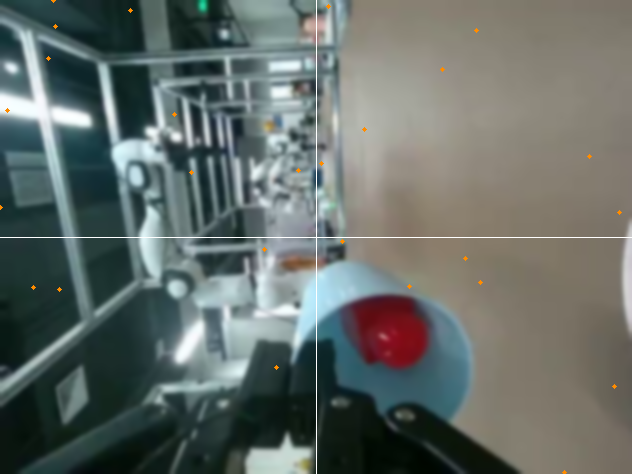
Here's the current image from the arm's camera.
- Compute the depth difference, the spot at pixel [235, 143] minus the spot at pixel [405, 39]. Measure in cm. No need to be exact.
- 541 centimetres
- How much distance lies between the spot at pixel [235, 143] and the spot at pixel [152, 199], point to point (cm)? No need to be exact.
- 493 centimetres
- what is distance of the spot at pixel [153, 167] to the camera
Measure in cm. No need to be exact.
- 131 centimetres
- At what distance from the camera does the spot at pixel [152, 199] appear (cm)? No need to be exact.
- 138 centimetres
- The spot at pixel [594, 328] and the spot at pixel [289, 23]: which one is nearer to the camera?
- the spot at pixel [594, 328]
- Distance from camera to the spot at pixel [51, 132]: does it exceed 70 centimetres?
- yes
